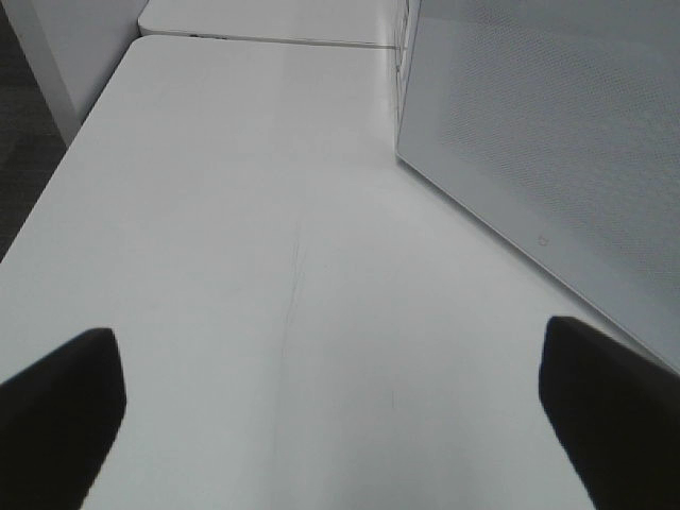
**Compute the depth of pixel (379, 134) in camera coordinates. No need to be exact.**
around 581 millimeters

**distance from camera to pixel (661, 432)? No need to be exact.**
around 82 millimeters

**the depth at pixel (186, 377)? No need to be exact.**
around 387 millimeters

**Is pixel (412, 355) in excess of 300 millimeters from the lens?**
yes

**Of pixel (456, 380) and pixel (68, 162), which lies nearer to the camera?**
pixel (456, 380)

**Estimate the camera's range to pixel (340, 325). No need to be exact.**
around 419 millimeters

